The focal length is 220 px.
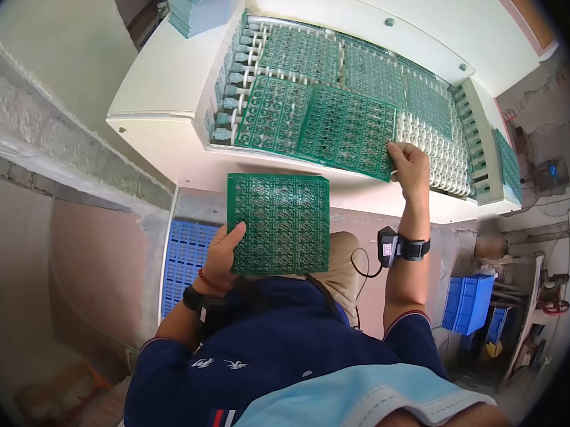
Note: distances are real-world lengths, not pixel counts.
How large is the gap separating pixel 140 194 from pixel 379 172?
2.834 feet

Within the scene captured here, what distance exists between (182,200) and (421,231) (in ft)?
3.971

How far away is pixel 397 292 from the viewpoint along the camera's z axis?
1.143 ft

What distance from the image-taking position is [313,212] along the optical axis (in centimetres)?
37.3

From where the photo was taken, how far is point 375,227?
1338mm

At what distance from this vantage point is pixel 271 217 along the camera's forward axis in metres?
0.353

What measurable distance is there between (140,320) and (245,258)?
3.976 feet

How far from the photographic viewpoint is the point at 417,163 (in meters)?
0.297

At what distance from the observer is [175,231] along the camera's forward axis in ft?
3.742

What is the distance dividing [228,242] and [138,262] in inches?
43.31

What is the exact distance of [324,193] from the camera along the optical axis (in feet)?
1.243

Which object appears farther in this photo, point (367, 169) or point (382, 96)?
point (382, 96)

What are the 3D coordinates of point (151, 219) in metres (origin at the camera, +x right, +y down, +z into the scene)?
(-0.784, 0.041, 1.124)

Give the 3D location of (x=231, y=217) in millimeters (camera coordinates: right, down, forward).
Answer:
(-85, 7, 343)

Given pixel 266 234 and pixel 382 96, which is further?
pixel 382 96

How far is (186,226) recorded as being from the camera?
3.793 feet

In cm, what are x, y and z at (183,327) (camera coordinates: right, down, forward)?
(-16.7, 19.5, 30.4)

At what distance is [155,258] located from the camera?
1.120 m

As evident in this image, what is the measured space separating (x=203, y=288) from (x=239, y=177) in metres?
0.196

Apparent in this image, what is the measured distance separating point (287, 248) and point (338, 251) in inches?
14.83
